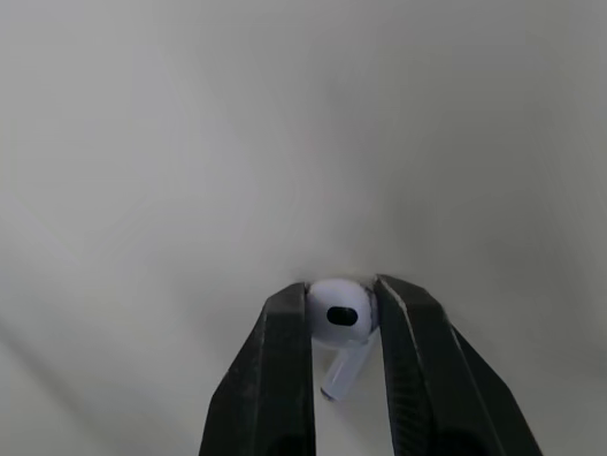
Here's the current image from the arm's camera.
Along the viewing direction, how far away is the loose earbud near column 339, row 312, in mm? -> approximately 92 millimetres
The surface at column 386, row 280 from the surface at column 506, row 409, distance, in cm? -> approximately 3.6 centimetres
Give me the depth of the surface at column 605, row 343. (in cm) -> approximately 9.2 centimetres
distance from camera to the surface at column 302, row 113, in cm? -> approximately 8.8 centimetres
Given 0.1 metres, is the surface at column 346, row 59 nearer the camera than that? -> yes
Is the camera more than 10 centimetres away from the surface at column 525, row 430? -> no
